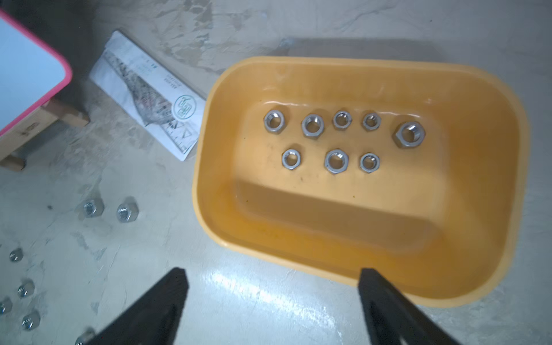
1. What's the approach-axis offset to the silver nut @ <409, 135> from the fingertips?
0.132 m
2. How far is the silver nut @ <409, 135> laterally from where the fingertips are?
Right by 0.139 m
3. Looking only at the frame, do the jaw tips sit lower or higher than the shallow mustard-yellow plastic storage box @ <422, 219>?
Lower
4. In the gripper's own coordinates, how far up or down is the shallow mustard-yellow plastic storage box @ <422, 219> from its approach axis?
Down by 0.041 m
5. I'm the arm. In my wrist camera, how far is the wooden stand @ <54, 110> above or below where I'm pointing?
Up by 0.039 m
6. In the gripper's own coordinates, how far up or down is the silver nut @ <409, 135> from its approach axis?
Up by 0.029 m
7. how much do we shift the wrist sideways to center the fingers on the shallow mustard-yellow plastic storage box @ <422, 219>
Right by 0.150 m
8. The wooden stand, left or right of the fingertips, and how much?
Left by 0.298 m
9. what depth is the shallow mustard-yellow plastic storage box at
0.196 m
